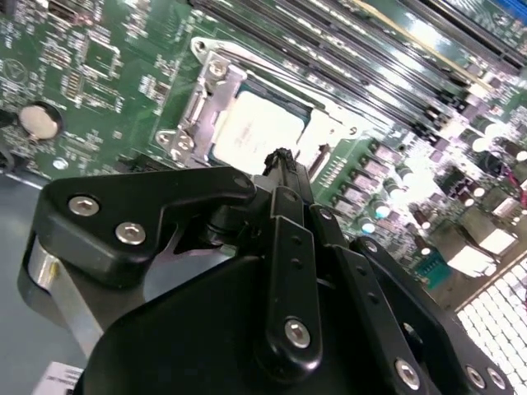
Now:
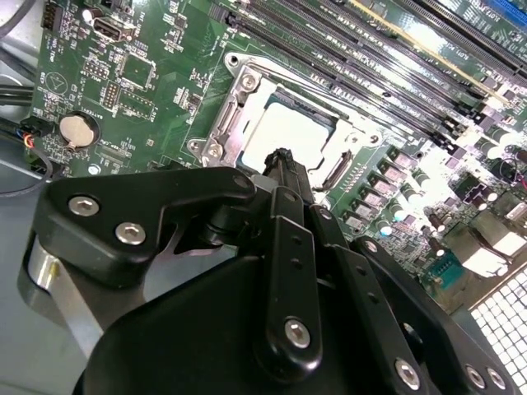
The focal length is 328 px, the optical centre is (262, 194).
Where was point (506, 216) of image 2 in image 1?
[494, 213]
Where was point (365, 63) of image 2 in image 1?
[340, 49]
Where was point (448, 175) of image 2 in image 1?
[433, 169]
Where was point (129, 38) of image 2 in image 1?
[89, 22]
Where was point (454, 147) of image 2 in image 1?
[437, 139]
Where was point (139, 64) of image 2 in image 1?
[101, 51]
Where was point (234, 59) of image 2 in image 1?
[201, 45]
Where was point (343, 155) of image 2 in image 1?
[321, 147]
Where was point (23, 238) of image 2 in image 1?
out of view
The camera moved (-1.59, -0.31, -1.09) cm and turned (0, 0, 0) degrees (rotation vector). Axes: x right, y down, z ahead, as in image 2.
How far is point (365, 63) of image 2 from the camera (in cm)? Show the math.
Same point in image 1: (340, 49)
Lens distortion: small
Corrected for the turn = (340, 49) rotated by (0, 0, 0) degrees = (340, 49)
Parallax in x = 340 - 365 = -25 px
Pixels from centre = 340 - 262 = 78 px
Depth = (focal length · move right - pixels from centre · move ahead) / parallax = (328 · (-1.59) - 78 · (-1.09)) / (-25) = (-521.52 - (-85.02)) / (-25) = -436.5 / (-25) = 17.5 cm
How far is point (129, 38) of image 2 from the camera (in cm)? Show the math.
Same point in image 1: (89, 22)
Lens distortion: small
Corrected for the turn = (89, 22) rotated by (0, 0, 0) degrees = (89, 22)
Parallax in x = 89 - 129 = -40 px
Pixels from centre = 89 - 262 = -173 px
Depth = (focal length · move right - pixels from centre · move ahead) / parallax = (328 · (-1.59) - (-173) · (-1.09)) / (-40) = (-521.52 - 188.57) / (-40) = -710.09 / (-40) = 17.8 cm
